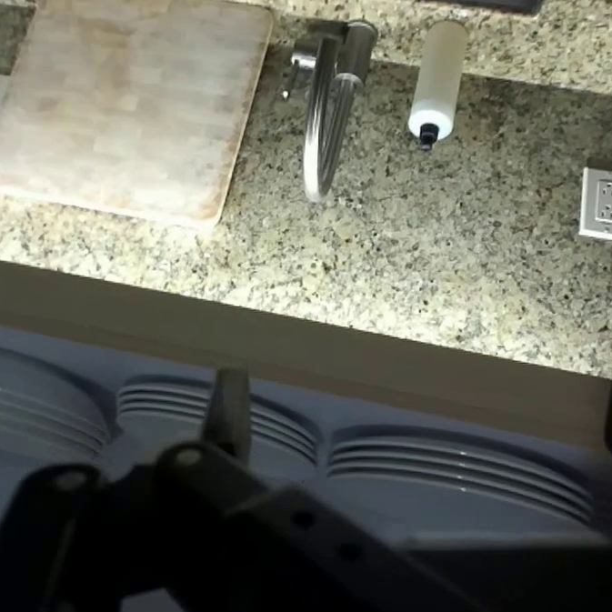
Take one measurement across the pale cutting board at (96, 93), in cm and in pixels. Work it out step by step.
Physical size ≈ 36.7 cm
Edges: (10, 79), (246, 120)
Size in pixels = √((246 − 10)² + (120 − 79)²) = 240 px
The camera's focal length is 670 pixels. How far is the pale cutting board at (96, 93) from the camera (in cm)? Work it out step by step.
Distance from the camera = focal length × physical size / size in pixels = 670 × 36.7 / 240 = 102.5 cm
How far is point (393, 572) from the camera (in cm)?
8.1
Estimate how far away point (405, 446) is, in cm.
58.8
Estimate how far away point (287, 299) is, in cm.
92.8
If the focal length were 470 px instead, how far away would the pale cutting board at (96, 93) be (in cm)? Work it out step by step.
Distance from the camera = focal length × physical size / size in pixels = 470 × 36.7 / 240 = 71.9 cm
